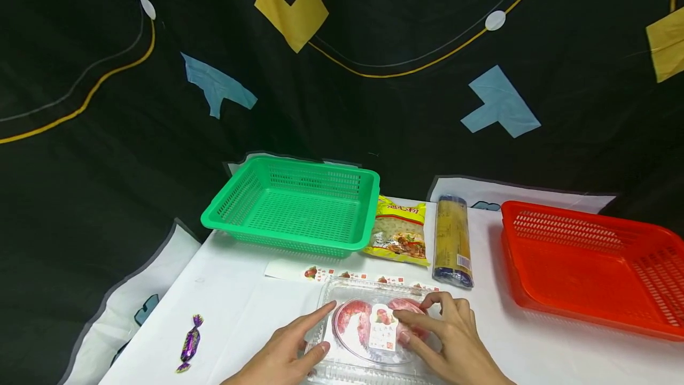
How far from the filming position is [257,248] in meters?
0.588

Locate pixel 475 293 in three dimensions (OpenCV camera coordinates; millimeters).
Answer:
(258, 233, 533)

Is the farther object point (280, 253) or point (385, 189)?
point (385, 189)

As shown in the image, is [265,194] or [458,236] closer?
[458,236]

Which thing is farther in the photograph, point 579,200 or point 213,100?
point 579,200

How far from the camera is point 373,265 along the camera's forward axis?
1.876 feet

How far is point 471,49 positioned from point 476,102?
109 millimetres

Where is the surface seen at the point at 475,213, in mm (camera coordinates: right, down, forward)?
(338, 65, 696)

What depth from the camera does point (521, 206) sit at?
0.586 metres

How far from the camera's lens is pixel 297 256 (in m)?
0.578

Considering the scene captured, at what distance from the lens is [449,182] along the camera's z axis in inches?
26.82

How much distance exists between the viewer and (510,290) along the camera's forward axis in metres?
0.538

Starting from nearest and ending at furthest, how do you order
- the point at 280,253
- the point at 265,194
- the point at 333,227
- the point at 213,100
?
the point at 213,100, the point at 280,253, the point at 333,227, the point at 265,194

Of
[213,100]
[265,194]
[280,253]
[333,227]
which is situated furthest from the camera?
[265,194]

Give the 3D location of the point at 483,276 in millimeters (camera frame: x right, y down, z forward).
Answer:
(289, 206, 562)

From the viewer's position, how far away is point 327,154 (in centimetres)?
66.3

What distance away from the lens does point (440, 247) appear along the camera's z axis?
1.926ft

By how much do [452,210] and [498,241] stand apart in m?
0.131

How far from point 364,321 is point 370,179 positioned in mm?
360

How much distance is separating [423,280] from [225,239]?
0.458m

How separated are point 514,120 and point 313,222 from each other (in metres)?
0.497

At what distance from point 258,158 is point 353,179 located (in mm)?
253

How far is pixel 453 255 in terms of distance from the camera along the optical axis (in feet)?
1.848
